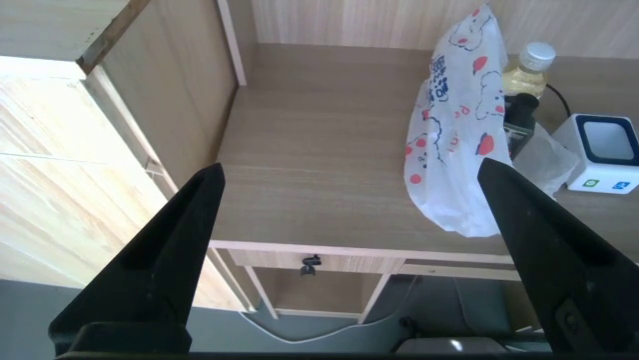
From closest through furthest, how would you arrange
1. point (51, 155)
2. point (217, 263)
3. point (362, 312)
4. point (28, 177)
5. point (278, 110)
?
1. point (51, 155)
2. point (28, 177)
3. point (278, 110)
4. point (217, 263)
5. point (362, 312)

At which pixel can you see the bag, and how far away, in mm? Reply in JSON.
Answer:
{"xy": [454, 130], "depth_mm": 456}

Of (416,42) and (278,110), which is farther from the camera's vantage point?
(416,42)

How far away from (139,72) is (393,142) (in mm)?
395

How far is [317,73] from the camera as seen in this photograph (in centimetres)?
67.7

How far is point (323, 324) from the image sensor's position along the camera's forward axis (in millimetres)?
1070

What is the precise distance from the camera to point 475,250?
46.3cm

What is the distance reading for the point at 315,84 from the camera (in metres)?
0.659

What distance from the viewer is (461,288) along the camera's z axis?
1.139m

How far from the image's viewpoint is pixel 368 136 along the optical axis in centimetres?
58.3

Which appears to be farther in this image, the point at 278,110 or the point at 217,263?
the point at 217,263

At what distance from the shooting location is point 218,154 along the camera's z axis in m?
0.555

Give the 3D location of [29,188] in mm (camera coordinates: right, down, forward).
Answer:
(-424, 2, 491)

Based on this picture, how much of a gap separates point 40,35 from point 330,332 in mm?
1009

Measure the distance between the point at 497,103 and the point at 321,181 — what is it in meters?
0.265

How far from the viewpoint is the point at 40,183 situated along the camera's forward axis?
1.542 feet

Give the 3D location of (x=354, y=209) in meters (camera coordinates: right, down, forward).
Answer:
(0.058, 0.034, 0.500)

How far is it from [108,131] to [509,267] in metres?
0.590
